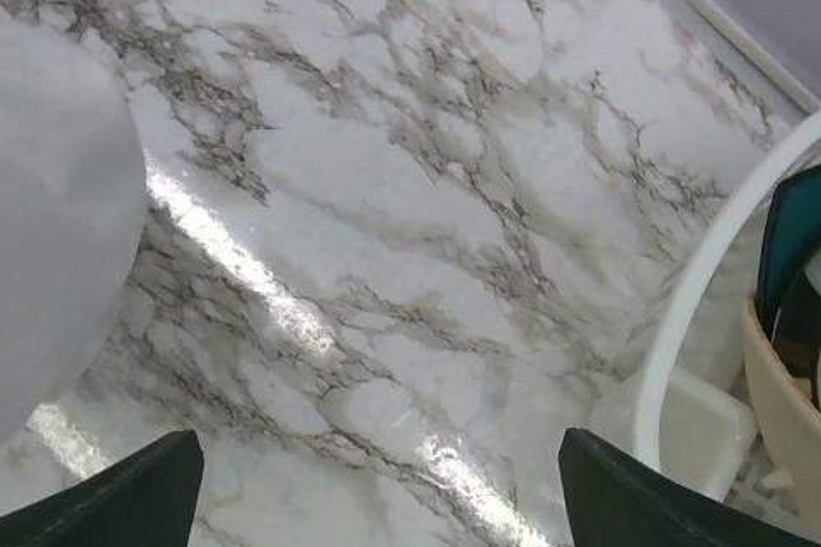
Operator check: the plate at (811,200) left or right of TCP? Right
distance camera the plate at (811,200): 0.350 m
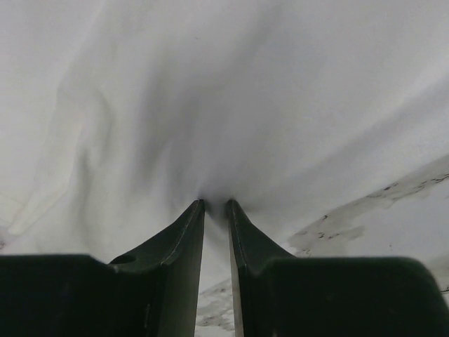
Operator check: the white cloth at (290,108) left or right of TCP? Right
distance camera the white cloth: 0.116 m
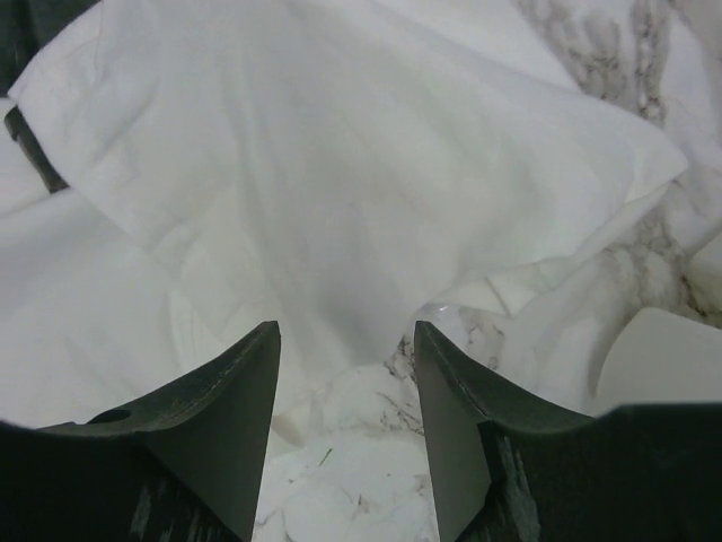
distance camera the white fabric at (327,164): 0.195 m
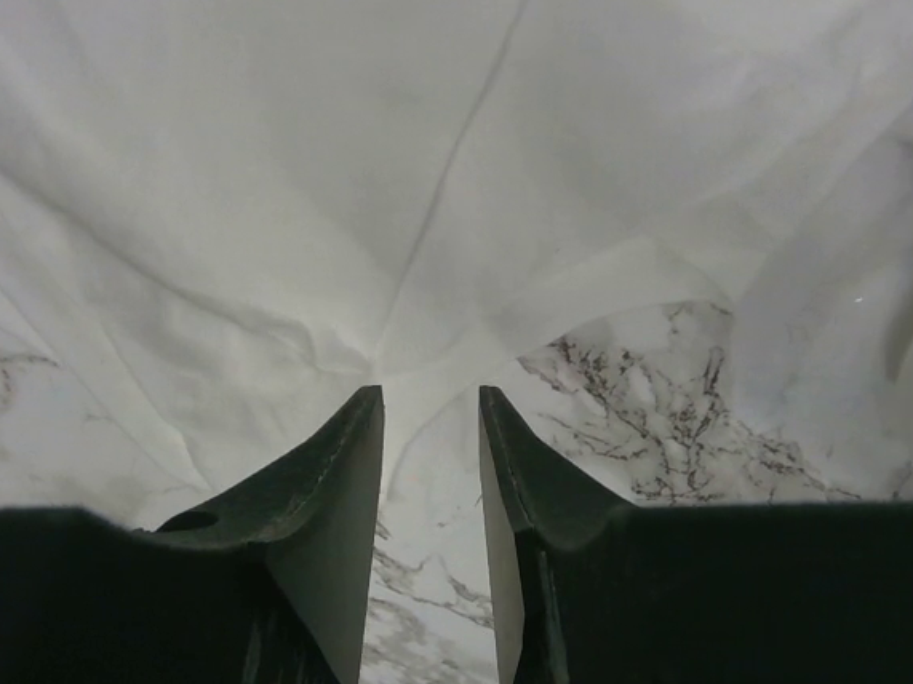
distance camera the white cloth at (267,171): 0.172 m
